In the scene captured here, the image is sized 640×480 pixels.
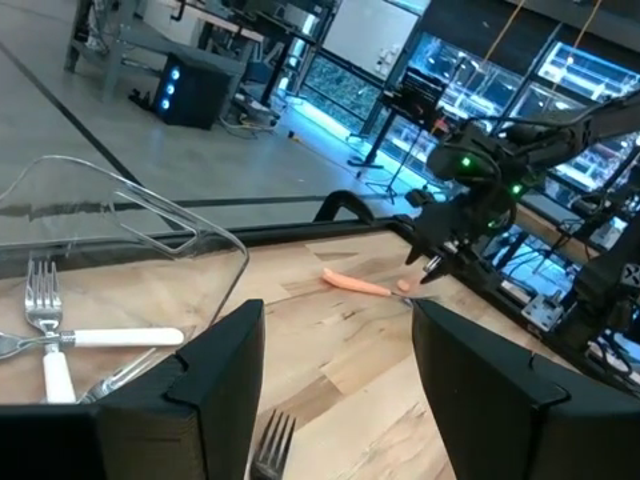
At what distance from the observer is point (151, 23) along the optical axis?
3.05 meters

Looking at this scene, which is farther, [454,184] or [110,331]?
[454,184]

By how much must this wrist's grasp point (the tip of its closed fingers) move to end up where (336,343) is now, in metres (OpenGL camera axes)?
(0.012, -0.089, -0.348)

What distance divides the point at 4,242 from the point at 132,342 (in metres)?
0.12

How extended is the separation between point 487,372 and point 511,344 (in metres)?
0.01

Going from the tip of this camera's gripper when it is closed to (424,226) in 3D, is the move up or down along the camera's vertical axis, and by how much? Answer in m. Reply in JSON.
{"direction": "up", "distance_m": 0.039}

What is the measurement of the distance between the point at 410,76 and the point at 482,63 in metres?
0.83

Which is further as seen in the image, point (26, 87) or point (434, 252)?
point (26, 87)

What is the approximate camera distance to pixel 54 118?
91.51 inches

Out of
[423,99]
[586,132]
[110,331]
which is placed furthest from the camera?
[423,99]

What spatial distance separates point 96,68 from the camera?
3337 mm

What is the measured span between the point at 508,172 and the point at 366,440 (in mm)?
361

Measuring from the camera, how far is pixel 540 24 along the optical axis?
3827 mm

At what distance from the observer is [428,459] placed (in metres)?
0.37

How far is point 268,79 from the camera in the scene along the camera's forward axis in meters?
3.70

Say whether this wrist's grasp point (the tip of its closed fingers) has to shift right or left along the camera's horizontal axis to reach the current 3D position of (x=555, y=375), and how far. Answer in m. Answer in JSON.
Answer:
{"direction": "right", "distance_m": 0.032}

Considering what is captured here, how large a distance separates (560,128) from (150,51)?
9.921 feet

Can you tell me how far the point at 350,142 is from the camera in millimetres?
4273

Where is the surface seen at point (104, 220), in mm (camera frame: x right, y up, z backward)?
(-185, 17, -361)

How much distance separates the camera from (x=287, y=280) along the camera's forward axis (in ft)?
1.70

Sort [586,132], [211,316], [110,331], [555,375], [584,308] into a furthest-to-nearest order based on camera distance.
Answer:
[584,308] → [586,132] → [211,316] → [110,331] → [555,375]

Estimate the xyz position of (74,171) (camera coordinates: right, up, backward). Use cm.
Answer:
(-18.5, 5.2, -31.5)

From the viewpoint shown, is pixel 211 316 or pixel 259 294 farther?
pixel 259 294

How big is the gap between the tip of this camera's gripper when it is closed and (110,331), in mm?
267

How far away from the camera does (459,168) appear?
1.744 ft

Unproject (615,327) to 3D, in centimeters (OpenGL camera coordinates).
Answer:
(45.3, -13.4, -67.9)

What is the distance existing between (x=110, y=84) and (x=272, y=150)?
1.27 m
